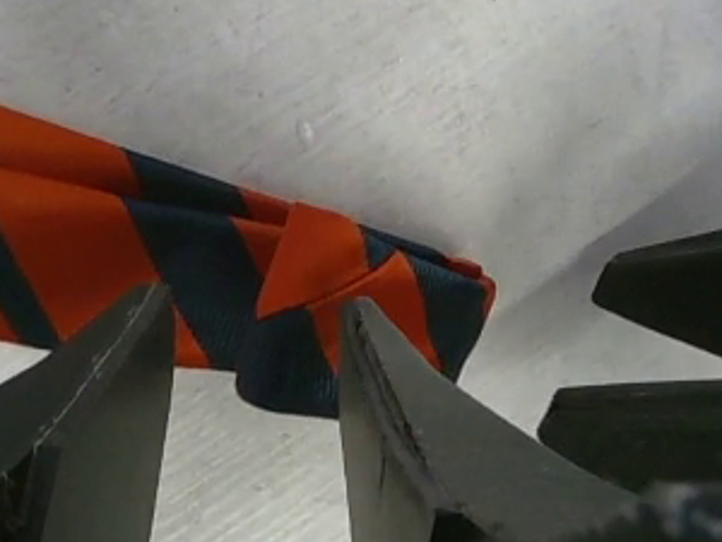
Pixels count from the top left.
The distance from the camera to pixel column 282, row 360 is 16.7 centimetres.
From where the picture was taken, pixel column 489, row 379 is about 25.3 centimetres away.
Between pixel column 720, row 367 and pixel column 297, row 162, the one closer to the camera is pixel column 297, row 162.
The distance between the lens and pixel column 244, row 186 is 20.3 centimetres.
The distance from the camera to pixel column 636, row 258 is 23.8 centimetres.
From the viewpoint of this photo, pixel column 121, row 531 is 11.1 centimetres away.
